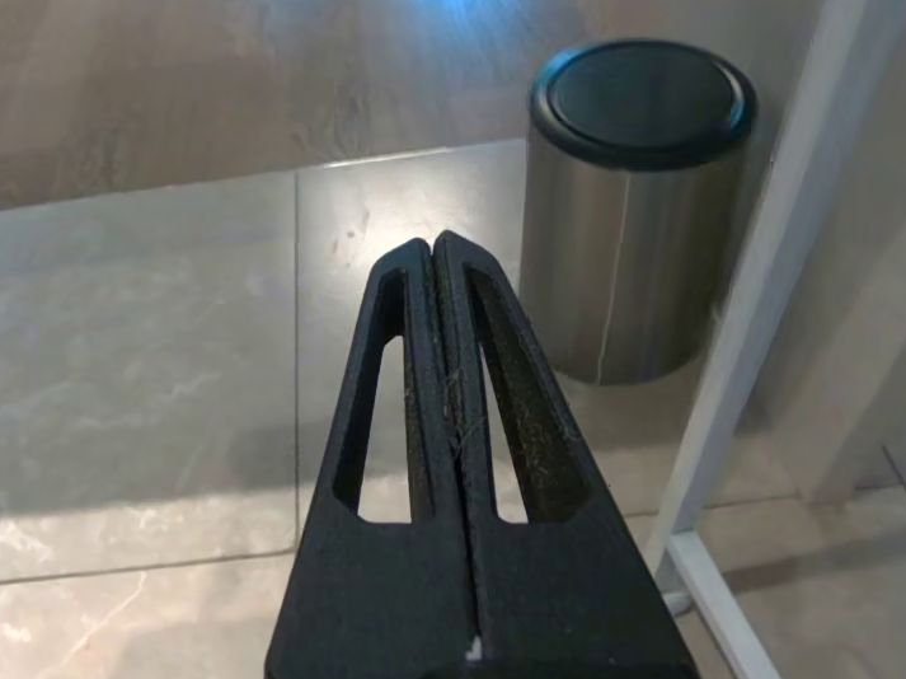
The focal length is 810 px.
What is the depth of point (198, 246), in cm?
108.4
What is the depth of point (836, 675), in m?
0.682
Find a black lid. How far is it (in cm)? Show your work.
Location: (644, 106)
Opposite edges: (530, 105), (755, 105)
Apparent size = 755 − 530 = 225 px
Actual size ≈ 19.7 cm
Depth = focal length × actual size / apparent size = 810 × 19.7 / 225 = 70.9 cm
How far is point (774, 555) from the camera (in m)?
0.752
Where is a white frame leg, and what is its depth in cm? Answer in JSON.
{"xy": [759, 345], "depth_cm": 45.2}
